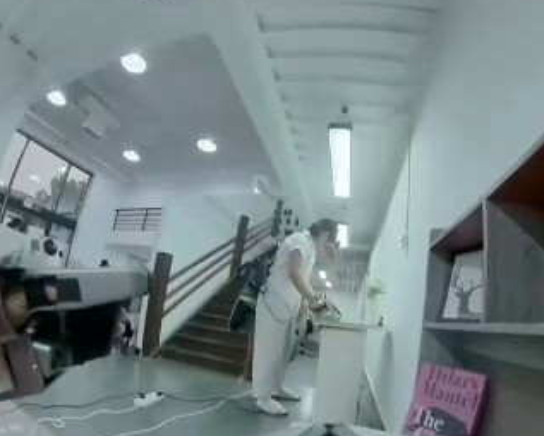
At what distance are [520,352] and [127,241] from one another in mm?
5681

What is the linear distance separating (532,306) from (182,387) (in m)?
2.573

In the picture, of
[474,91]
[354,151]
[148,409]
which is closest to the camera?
[474,91]

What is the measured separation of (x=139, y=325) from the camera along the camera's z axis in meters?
3.034

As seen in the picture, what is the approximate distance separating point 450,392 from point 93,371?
2.935 m

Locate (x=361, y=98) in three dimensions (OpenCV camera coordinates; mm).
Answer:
(757, -1124, 2302)

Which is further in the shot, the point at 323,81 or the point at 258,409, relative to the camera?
the point at 323,81

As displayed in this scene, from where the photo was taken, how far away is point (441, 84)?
1.172 m

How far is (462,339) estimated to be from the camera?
0.491 meters

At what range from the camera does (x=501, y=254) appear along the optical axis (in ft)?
0.972

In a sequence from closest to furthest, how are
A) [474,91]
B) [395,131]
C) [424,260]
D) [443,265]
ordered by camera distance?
[443,265]
[474,91]
[424,260]
[395,131]

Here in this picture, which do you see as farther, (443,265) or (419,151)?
(419,151)

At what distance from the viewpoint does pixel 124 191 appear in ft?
17.338

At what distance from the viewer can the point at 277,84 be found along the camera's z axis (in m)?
2.366

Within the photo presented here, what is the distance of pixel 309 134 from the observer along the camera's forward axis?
2932mm

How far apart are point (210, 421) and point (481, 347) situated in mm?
1725

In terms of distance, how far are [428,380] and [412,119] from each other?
2.083m

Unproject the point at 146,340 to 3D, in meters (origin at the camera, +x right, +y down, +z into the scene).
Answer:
(-1.657, 1.436, 2.965)

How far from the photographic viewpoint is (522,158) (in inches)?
9.82

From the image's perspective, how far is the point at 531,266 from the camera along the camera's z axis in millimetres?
274

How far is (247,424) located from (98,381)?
1446 mm

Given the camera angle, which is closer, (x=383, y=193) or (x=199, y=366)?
(x=199, y=366)

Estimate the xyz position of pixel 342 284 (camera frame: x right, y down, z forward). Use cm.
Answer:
(119.7, 110.5, 422.1)
